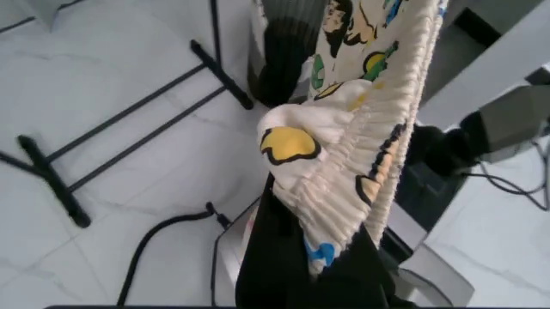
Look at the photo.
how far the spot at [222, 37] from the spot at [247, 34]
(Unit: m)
About 0.12 m apart.

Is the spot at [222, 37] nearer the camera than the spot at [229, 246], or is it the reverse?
That would be the spot at [229, 246].

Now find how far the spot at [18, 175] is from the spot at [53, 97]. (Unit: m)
Close to 0.32 m.

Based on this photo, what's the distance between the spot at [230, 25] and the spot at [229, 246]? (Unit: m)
Around 1.05 m.

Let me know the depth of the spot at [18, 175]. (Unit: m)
It's about 0.94 m away.

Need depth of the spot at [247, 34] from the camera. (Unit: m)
Roughly 1.29 m.

